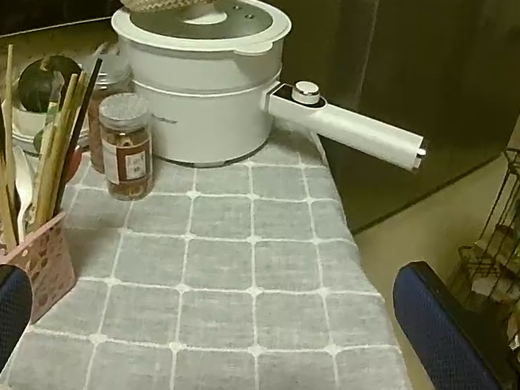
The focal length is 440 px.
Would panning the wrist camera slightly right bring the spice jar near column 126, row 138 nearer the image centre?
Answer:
no
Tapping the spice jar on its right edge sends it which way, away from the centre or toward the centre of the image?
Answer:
away from the centre
